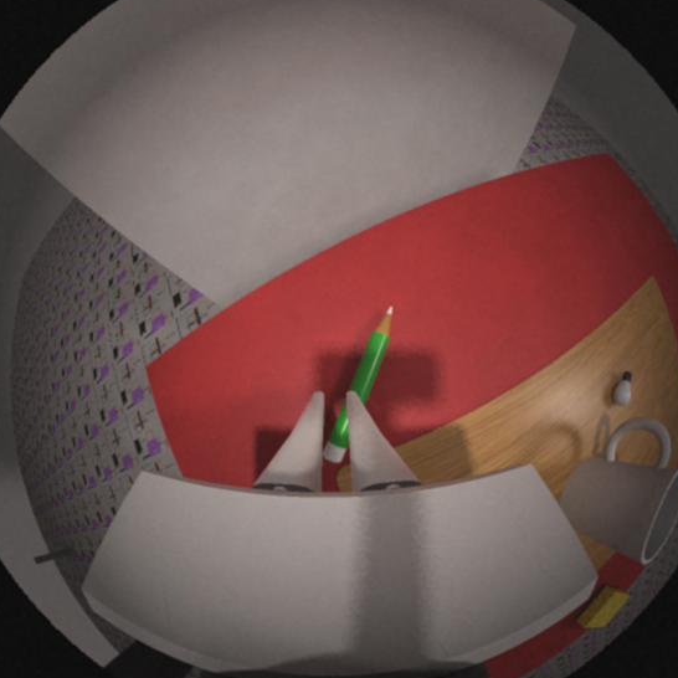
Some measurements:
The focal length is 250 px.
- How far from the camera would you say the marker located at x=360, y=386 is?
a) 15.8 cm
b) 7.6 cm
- a
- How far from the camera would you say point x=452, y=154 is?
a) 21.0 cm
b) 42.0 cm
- b
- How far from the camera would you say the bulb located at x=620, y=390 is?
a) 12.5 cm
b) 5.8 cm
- a
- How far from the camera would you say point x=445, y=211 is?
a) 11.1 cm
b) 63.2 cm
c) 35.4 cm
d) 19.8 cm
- d
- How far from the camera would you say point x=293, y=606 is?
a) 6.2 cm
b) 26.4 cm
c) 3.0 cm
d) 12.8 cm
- c
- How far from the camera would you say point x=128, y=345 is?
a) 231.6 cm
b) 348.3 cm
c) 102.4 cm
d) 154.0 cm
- c
